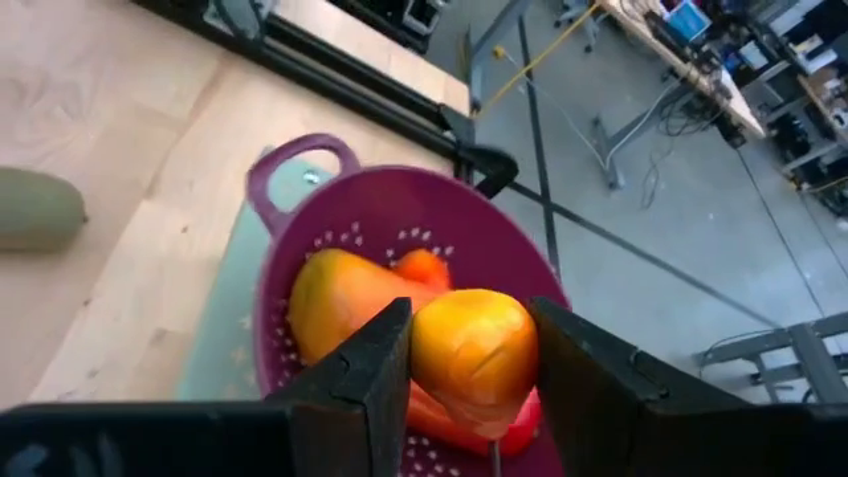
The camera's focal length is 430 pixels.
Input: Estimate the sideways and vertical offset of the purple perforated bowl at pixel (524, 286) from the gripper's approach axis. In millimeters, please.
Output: 40 millimeters to the right, 46 millimeters down
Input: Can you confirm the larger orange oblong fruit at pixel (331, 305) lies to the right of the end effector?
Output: Nope
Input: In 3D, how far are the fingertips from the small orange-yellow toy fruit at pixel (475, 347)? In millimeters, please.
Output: ~21 millimeters
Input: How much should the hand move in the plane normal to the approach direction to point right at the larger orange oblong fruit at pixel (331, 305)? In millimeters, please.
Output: 47 millimeters to the left, 25 millimeters down
